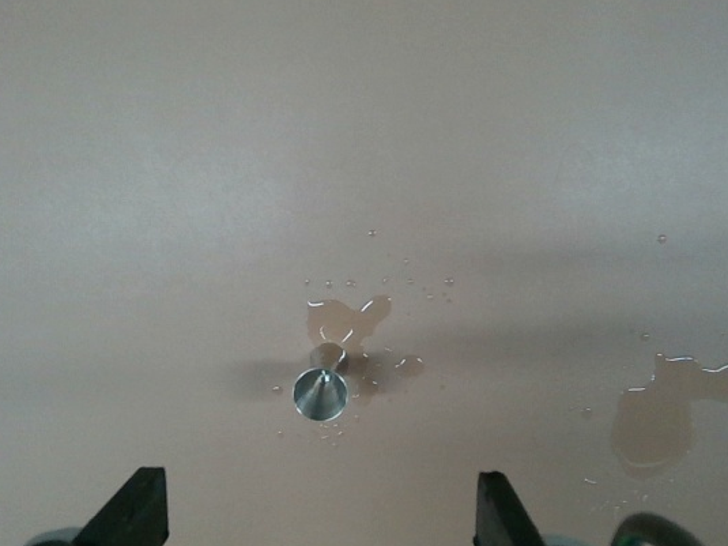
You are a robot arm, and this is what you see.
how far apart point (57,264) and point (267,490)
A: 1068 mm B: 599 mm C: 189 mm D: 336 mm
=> D
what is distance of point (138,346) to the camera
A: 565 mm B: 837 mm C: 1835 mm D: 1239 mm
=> A
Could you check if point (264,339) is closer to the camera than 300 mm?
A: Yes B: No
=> B
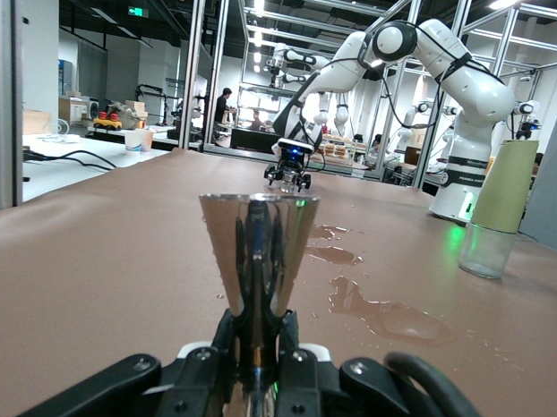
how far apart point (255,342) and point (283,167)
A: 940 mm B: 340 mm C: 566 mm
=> A
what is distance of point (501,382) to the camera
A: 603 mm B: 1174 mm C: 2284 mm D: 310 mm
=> D
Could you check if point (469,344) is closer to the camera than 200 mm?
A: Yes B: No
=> B
